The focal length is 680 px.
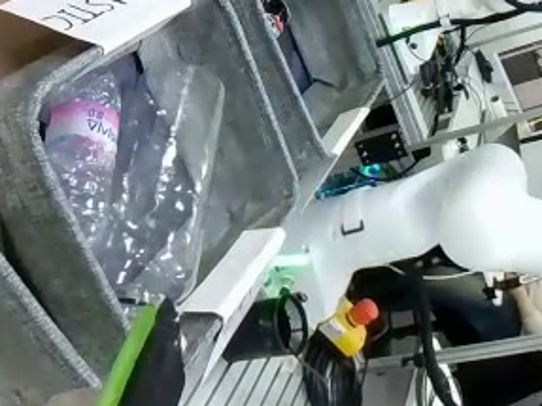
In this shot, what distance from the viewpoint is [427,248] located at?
0.865 m

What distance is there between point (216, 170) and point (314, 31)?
308 millimetres

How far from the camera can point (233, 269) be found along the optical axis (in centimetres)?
53.6

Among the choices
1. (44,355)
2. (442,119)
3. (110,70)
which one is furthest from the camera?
(442,119)

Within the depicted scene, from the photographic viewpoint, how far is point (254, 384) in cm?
86.3

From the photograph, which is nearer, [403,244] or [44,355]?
[44,355]

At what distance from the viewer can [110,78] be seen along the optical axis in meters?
0.477

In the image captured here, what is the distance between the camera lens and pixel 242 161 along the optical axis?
0.609 m

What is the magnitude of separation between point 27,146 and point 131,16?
0.460 feet

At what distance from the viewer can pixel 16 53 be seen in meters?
0.482

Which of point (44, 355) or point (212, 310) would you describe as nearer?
point (44, 355)

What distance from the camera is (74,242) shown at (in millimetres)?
377

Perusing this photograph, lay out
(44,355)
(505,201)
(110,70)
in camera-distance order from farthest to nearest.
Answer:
(505,201) → (110,70) → (44,355)

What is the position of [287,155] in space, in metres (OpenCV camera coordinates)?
(0.015, -0.041, 0.597)

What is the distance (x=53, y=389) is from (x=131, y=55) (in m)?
0.300

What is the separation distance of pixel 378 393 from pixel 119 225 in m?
0.764

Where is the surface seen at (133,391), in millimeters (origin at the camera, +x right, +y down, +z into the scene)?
(-24, 33, 116)

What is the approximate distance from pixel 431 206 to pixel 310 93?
20.9cm

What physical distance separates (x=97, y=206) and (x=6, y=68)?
5.06 inches

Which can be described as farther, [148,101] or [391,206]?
[391,206]

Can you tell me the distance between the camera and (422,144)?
176.1cm

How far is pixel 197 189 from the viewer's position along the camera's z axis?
561 millimetres

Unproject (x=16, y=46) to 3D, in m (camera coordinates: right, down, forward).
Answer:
(-0.193, -0.116, 0.484)
